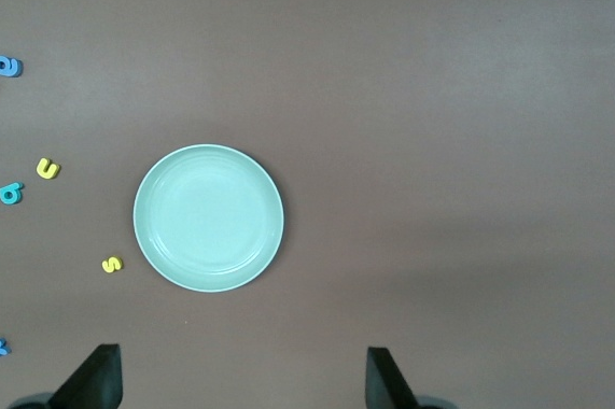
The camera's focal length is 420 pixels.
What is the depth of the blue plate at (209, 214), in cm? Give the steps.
Real size ~ 19.8 cm
Edge pixels: (134, 217), (283, 217)
Size in the image = 283 - 134 = 149 px
Depth = focal length * real size / size in the image = 420 * 19.8 / 149 = 55.8 cm
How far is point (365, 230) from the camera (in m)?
0.57
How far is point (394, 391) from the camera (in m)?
0.12
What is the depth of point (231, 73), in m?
0.54
